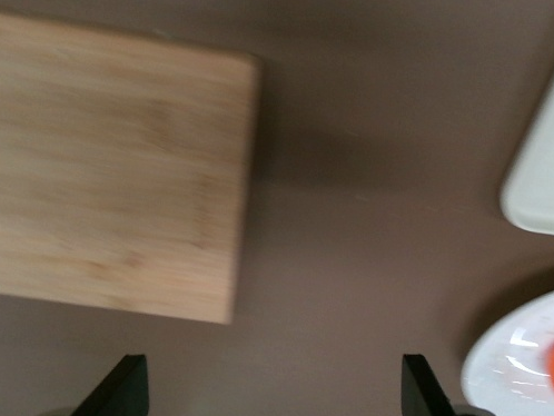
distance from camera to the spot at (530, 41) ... 0.25 m
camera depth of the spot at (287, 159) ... 0.31 m
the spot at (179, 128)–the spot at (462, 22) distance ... 0.19 m
